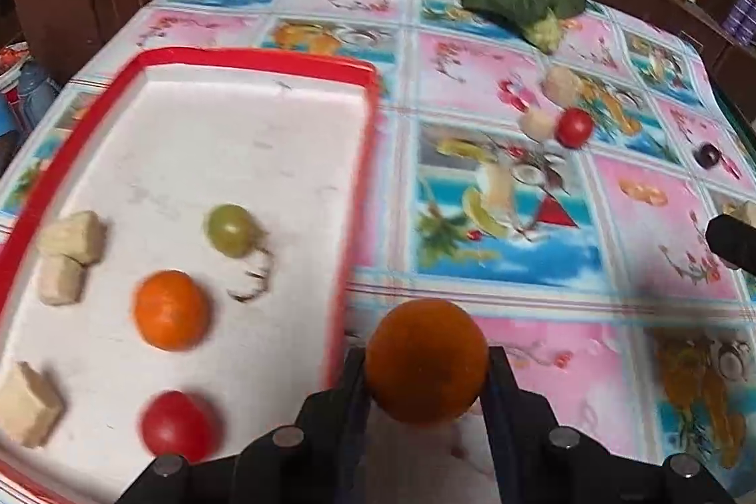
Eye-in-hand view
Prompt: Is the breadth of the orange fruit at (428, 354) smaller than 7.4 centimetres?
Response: Yes

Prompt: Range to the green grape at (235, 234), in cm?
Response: Roughly 18.2 centimetres

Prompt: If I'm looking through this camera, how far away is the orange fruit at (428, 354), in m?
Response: Roughly 0.098 metres

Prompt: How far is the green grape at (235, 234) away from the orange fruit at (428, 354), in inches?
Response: Roughly 5.1 inches

